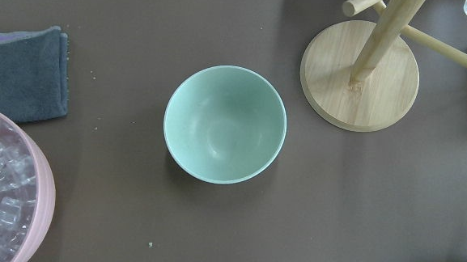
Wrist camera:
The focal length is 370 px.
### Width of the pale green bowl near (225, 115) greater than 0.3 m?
no

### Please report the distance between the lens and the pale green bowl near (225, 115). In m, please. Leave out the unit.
0.455

